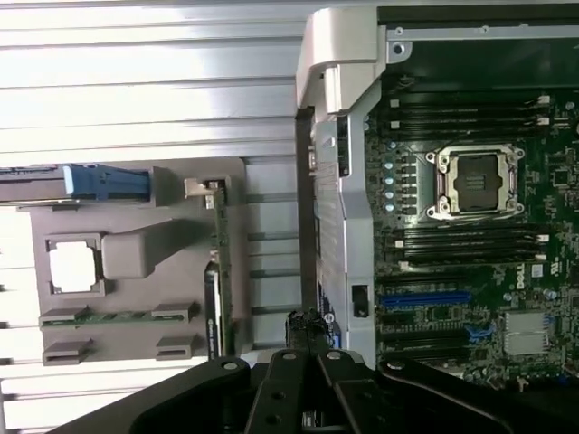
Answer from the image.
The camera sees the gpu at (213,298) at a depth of thirty centimetres.
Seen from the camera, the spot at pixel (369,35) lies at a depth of twenty centimetres.
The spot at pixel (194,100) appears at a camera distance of thirty-six centimetres.
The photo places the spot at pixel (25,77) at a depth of thirty-six centimetres.
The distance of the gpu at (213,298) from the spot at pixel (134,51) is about twenty-six centimetres.
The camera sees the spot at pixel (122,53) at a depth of thirty-six centimetres.
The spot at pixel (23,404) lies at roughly thirty-eight centimetres from the camera.
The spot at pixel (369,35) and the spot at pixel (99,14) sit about thirty centimetres from each other.
